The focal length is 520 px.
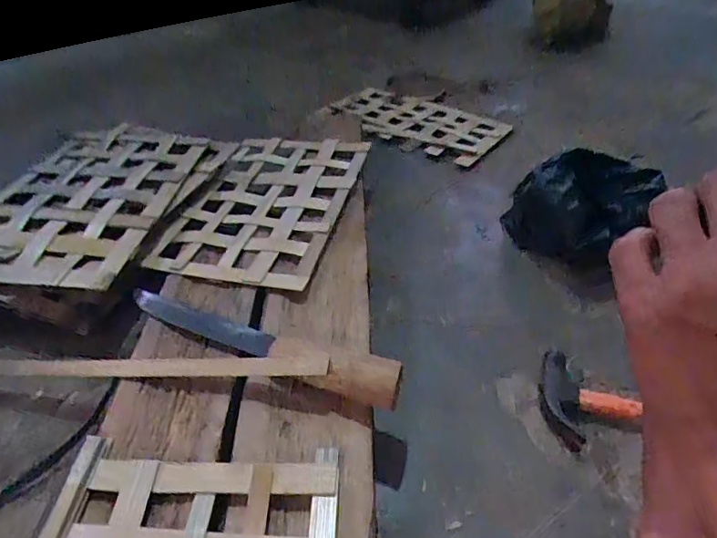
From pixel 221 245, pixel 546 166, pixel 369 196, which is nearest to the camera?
pixel 221 245

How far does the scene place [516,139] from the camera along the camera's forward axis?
1.032 metres

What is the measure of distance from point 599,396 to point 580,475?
0.092 m

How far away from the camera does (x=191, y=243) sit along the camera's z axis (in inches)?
25.64

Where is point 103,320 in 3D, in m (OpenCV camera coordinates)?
(-0.298, 0.060, 0.598)

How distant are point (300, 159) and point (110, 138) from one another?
1.035 feet

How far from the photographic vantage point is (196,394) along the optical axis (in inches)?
18.73

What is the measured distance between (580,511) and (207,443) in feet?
1.099

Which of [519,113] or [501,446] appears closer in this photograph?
[501,446]

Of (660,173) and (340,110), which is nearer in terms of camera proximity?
(660,173)

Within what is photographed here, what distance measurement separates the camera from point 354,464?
0.438 meters

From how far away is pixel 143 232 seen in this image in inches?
24.82

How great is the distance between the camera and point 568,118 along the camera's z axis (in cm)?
111.9

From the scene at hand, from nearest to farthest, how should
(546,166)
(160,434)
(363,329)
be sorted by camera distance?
(160,434), (363,329), (546,166)

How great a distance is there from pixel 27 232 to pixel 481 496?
59.5cm

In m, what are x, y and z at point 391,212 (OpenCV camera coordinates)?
(0.053, -0.093, 0.839)

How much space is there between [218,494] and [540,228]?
0.524 m

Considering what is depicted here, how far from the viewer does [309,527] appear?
39.0 cm

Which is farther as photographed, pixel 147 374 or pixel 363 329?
pixel 363 329

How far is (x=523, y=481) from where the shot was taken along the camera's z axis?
48.2cm

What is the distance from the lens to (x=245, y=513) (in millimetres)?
397

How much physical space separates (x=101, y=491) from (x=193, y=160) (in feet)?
1.628

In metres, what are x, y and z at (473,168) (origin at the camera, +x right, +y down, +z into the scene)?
(0.207, -0.182, 0.934)
